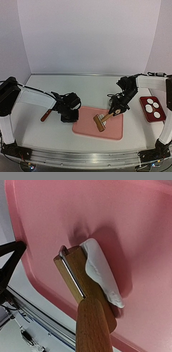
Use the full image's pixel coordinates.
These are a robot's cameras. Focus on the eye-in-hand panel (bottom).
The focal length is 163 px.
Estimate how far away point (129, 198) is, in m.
0.10
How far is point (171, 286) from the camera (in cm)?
12.8
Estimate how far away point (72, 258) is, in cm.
14.0
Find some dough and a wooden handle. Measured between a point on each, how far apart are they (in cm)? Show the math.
Dough: at (100, 272), depth ≈ 14.1 cm
Wooden handle: at (95, 341), depth ≈ 9.9 cm
Offset across the image ≈ 4.7 cm
Depth offset = 14.1 - 9.9 = 4.2 cm
Straight-line distance = √(offset across the image² + depth offset²) = √(4.7² + 4.2²) = 6.3 cm
